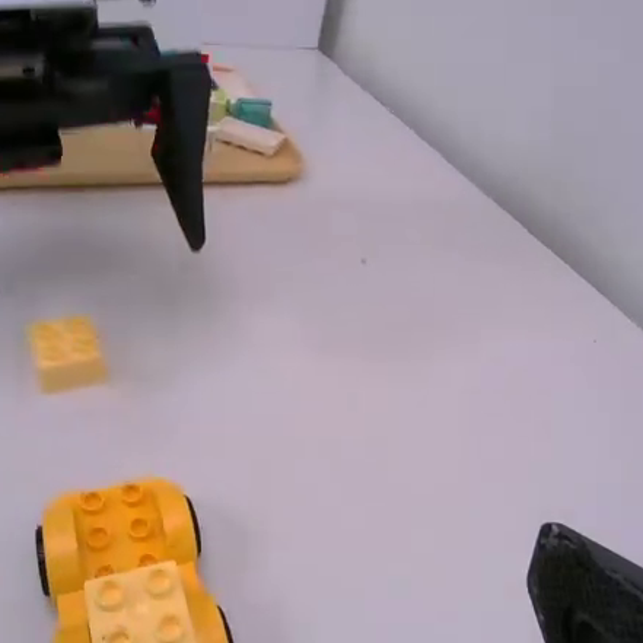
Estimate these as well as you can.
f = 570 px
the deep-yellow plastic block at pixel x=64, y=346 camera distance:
29.4 centimeters.
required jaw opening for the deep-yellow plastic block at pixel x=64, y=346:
3.2 centimeters.
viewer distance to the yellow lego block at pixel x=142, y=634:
18.0 centimeters.
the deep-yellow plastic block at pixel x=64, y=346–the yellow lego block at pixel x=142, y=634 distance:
15.9 centimeters.
